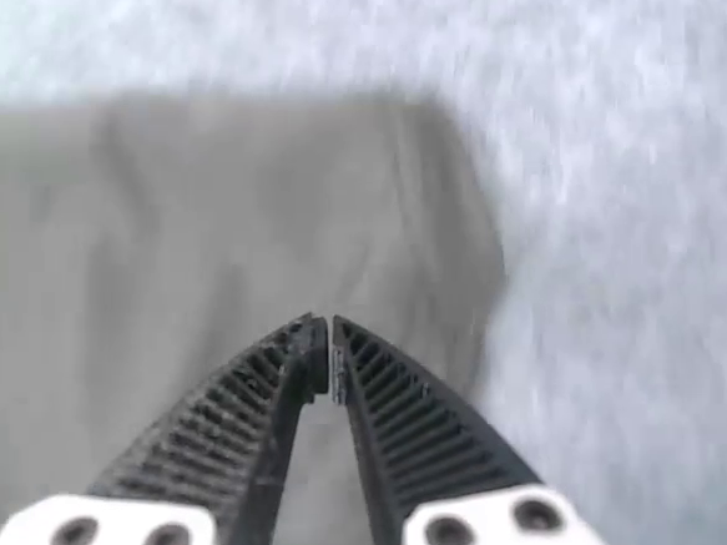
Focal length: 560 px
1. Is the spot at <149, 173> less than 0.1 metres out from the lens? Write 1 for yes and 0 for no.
0
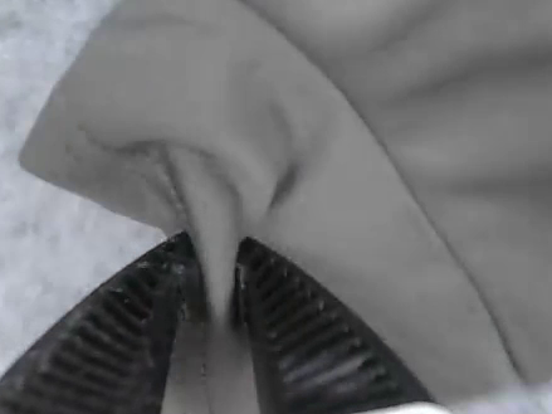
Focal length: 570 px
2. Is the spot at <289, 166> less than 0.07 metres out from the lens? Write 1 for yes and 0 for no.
0
